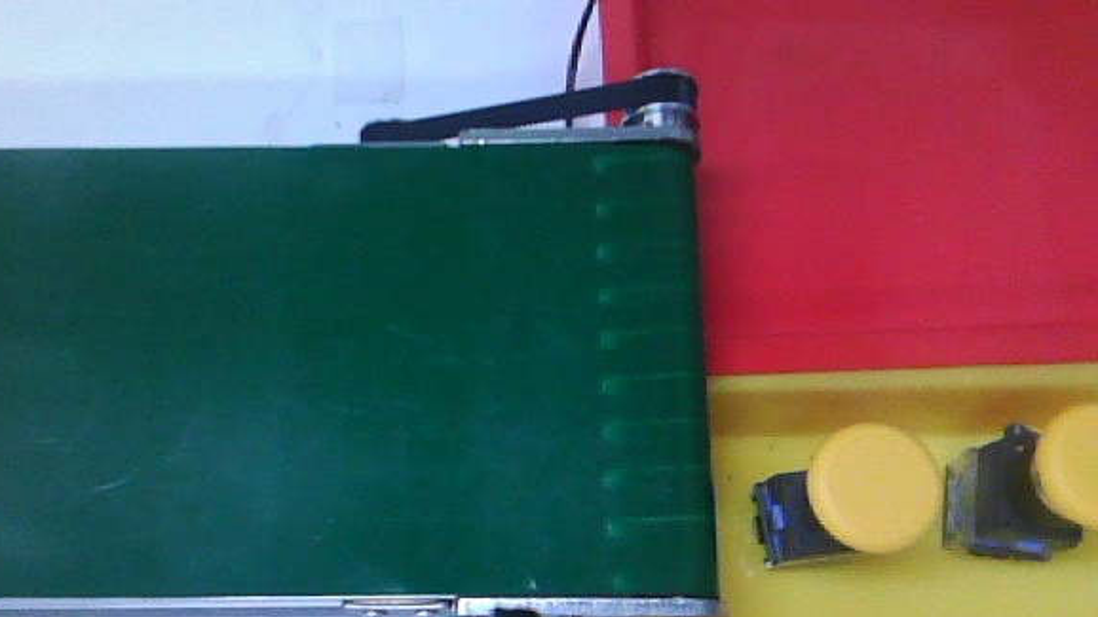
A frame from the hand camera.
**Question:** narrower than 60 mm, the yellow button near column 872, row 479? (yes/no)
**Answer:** Yes.

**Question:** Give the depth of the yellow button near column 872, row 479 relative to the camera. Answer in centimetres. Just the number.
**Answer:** 27.0

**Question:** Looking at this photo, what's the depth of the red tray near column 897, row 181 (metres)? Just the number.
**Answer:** 0.381

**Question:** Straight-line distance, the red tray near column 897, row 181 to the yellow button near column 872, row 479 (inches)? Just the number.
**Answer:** 6.7

